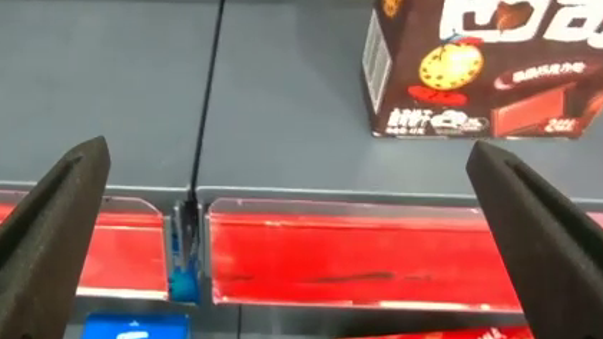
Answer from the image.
Operator: Check if the brown biscuit box at (x=519, y=27) is closer to camera than the point at (x=449, y=179). (Y/N)
Robot: Y
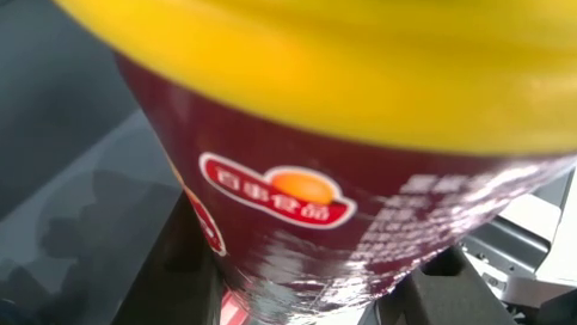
Operator: Check if the point at (x=42, y=301) is closer to camera than the point at (x=79, y=177). (Y/N)
Robot: Y
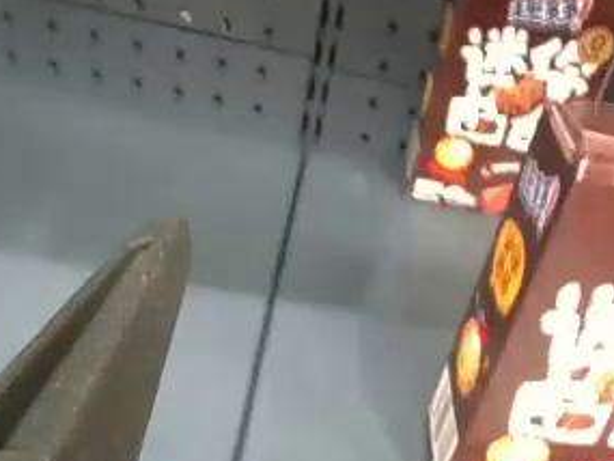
Operator: Check if the brown box at (x=526, y=67) is closer to camera than the point at (x=319, y=369). (Y/N)
Robot: N
